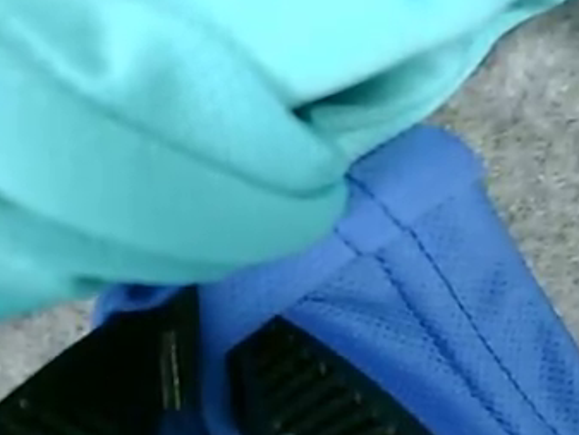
Length of the straight line joining the point at <497, 148> and the point at <389, 411>?
a. 8.6cm
b. 2.2cm
c. 4.3cm
Answer: c
Distance of the point at <243, 356> from the lens?
a. 11.1cm
b. 5.3cm
Answer: a
Tell me how far into the scene the point at <389, 411> sits, measured from the camera.
a. 9.8cm
b. 3.5cm
c. 5.8cm
d. 16.4cm
Answer: a
camera to the point at <562, 267> distance pls
a. 25.4cm
b. 35.8cm
c. 18.0cm
d. 12.8cm
Answer: d
